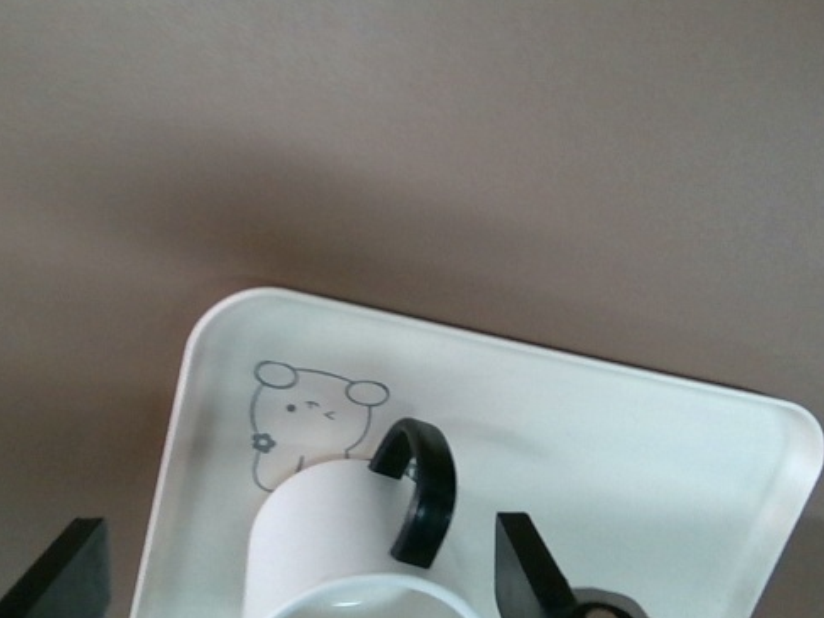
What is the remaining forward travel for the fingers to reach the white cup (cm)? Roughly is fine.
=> About 14 cm.
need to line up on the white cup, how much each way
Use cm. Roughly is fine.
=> 0 cm to the right, 11 cm down.
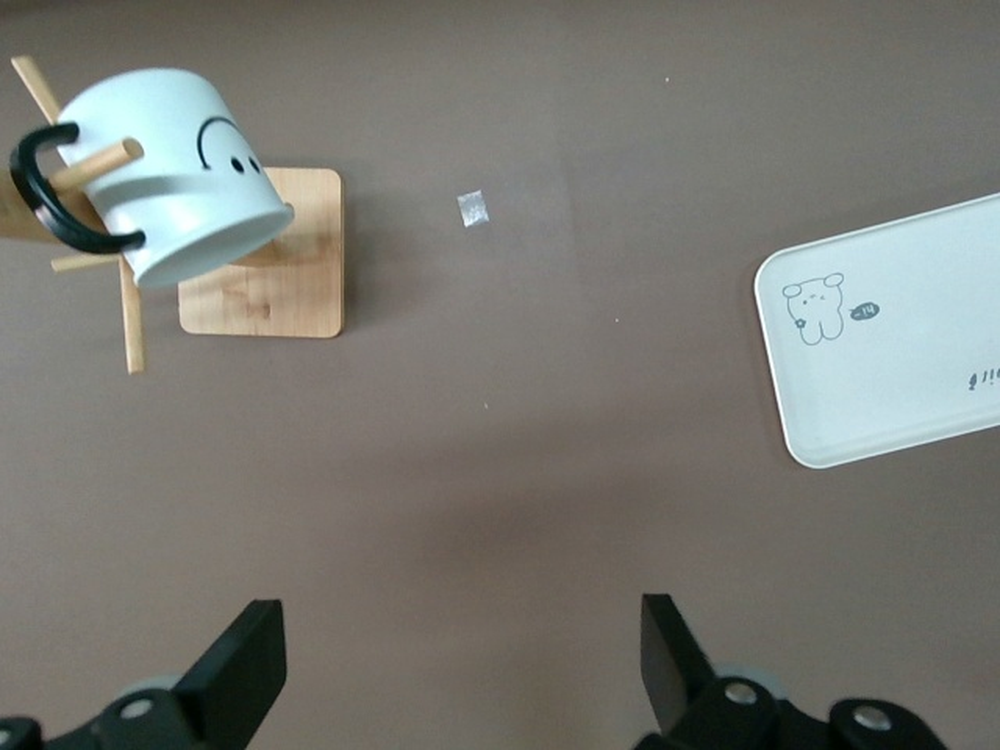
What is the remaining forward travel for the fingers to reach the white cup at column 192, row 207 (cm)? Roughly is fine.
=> About 17 cm.
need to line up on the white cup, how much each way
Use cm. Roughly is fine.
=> 16 cm to the left, 14 cm up.
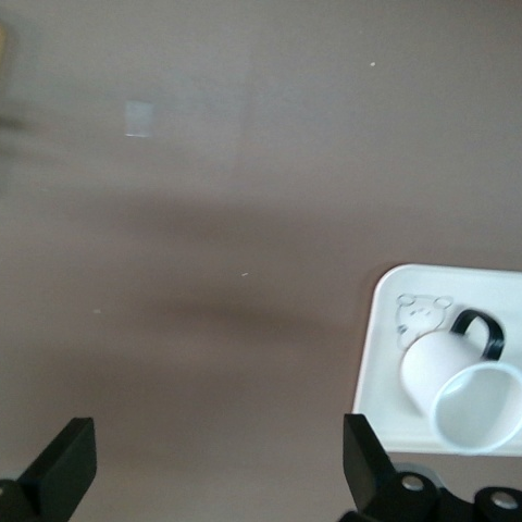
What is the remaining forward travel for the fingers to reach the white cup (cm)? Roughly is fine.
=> About 27 cm.
